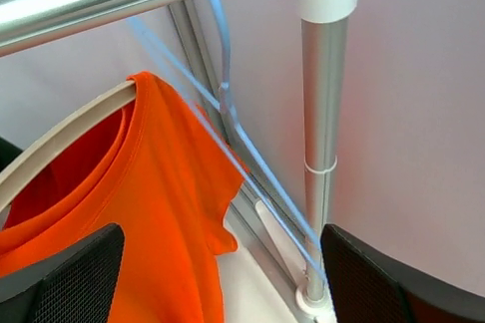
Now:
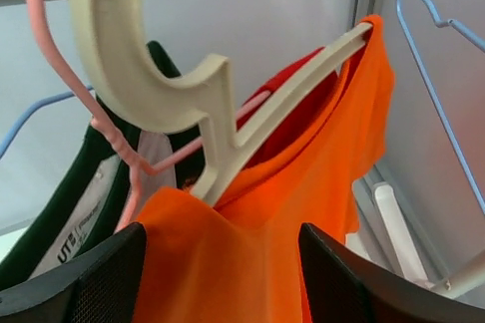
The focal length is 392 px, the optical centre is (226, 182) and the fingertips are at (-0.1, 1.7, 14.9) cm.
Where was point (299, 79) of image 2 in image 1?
[39, 144]
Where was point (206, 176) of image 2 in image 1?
out of view
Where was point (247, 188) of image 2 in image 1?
[18, 244]
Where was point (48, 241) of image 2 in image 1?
out of view
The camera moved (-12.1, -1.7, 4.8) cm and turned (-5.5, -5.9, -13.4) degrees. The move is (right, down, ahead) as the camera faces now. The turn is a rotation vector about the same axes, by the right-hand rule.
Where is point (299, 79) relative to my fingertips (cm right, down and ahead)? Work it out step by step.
Same point in image 1: (39, 144)
Lens distortion: small
Without the rotation = (39, 144) rotated by (5.5, 5.9, 13.4) degrees = (101, 71)
Disparity in x = 101 - 299 = -198 px
Pixels from centre = 101 - 226 = -125 px
Depth = (focal length * move right - pixels from centre * move ahead) / disparity = (392 * (-12.1) - (-125) * 4.8) / (-198) = (-4743.2 - (-600)) / (-198) = -4143.2 / (-198) = 20.9 cm
Right of the camera ≈ 4.0 cm
Down from the camera ≈ -5.6 cm
From the fingertips = (right, down, depth) - fingertips = (4.0, -5.6, 20.9) - (-0.1, 1.7, 14.9) = (4.1, -7.3, 6.0) cm
Would closing now pinch that exact spot? no
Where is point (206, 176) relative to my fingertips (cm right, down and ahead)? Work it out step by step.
Same point in image 1: out of view, so can't triangulate
Depth by eye ≈ 16.5 cm
Right of the camera = (x - centre x) * depth / focal length = (206 - 226) * 16.5 / 392 = -0.8 cm
Down from the camera = (y - centre y) * depth / focal length = (176 - 182) * 16.5 / 392 = -0.3 cm
From the fingertips = (right, down, depth) - fingertips = (-0.8, -0.3, 16.5) - (-0.1, 1.7, 14.9) = (-0.7, -2.0, 1.6) cm
Would closing now pinch that exact spot? no
